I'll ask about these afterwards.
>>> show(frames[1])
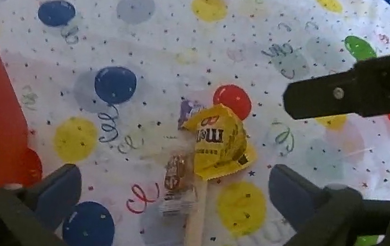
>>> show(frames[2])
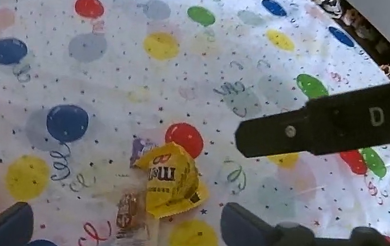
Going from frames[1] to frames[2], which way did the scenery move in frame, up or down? down
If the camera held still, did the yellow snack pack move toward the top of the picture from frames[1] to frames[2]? no
